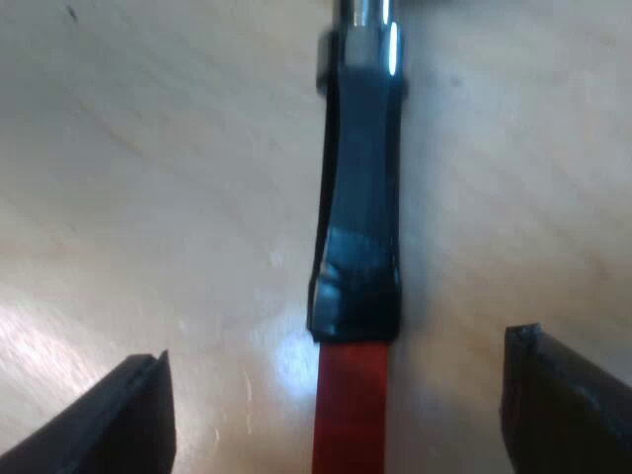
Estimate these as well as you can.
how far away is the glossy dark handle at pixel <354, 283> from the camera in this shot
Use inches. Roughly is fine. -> 6in.
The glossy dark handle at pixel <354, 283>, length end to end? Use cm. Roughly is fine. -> About 7cm.
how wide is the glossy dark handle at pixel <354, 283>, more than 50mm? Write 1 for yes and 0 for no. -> 0
